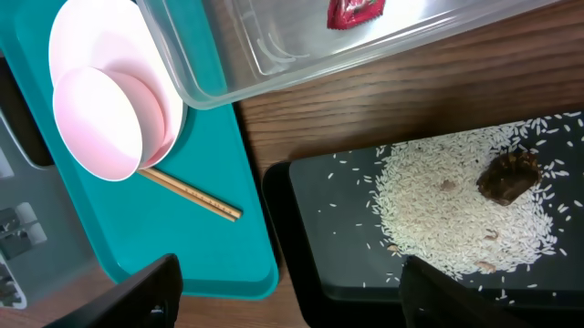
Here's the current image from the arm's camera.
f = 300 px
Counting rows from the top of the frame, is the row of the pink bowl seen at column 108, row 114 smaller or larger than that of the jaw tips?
The row number is smaller for the pink bowl seen at column 108, row 114.
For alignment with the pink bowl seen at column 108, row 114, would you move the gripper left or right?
The answer is left.
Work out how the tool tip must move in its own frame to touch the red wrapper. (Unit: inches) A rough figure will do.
Roughly 2 inches right, 3 inches up and 7 inches forward.
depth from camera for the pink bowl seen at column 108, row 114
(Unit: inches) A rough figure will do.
About 14 inches from the camera.
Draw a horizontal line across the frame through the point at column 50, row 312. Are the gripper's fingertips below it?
No.
